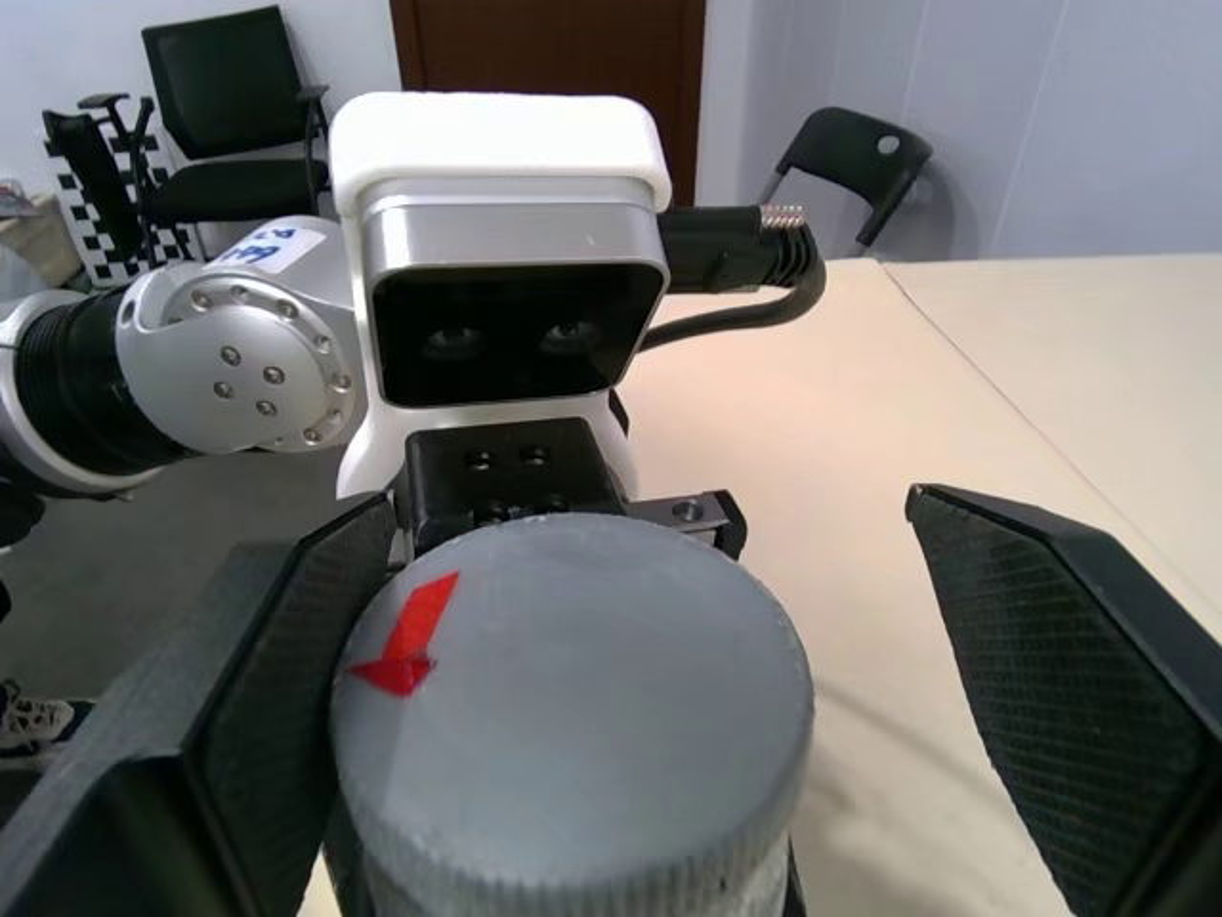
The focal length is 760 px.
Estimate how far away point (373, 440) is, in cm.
15.1
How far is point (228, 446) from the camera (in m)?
0.22
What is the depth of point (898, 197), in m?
1.11
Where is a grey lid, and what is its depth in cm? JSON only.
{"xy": [573, 709], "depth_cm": 6.8}
